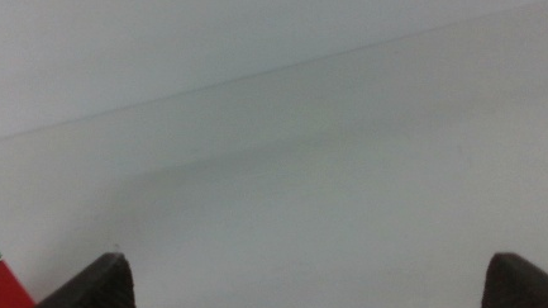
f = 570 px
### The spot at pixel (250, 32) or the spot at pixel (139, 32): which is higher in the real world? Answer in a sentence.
The spot at pixel (139, 32) is higher.

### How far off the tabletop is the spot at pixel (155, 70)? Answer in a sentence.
It's 4.2 cm up.

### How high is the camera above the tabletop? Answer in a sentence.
The camera is at 25.0 cm.

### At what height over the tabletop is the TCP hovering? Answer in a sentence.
The drop is 16.3 cm.

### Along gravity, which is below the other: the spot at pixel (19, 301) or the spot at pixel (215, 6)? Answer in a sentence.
The spot at pixel (19, 301) is lower.

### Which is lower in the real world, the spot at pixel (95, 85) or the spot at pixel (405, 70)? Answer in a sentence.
It's the spot at pixel (405, 70).

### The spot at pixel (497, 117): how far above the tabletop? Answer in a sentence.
Its height is 0.0 cm.

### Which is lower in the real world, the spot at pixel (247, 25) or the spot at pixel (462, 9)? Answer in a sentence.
It's the spot at pixel (462, 9).

